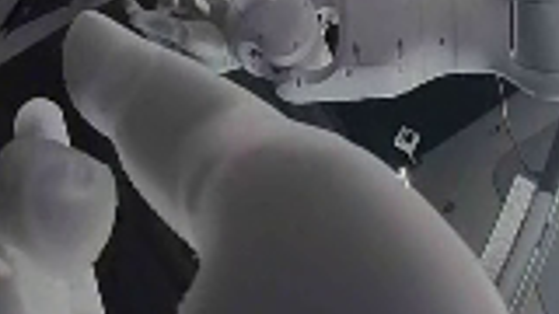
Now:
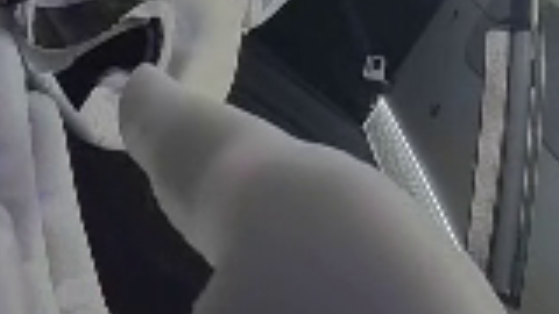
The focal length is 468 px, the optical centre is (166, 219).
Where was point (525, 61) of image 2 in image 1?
[540, 221]
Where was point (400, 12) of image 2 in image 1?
[446, 101]
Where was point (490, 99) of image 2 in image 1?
[498, 236]
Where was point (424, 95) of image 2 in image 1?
[443, 189]
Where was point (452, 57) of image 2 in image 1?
[481, 167]
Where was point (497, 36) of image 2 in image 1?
[524, 184]
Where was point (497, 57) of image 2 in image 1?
[518, 202]
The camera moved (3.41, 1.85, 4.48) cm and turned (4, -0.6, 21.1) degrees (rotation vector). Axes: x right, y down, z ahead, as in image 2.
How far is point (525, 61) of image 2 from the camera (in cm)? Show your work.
In image 1: (540, 221)
Lens distortion: too large to triangulate
Depth by eye ≈ 61.7 cm
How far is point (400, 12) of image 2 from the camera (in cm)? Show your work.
In image 1: (446, 101)
Lens distortion: too large to triangulate
Depth by eye ≈ 280.0 cm
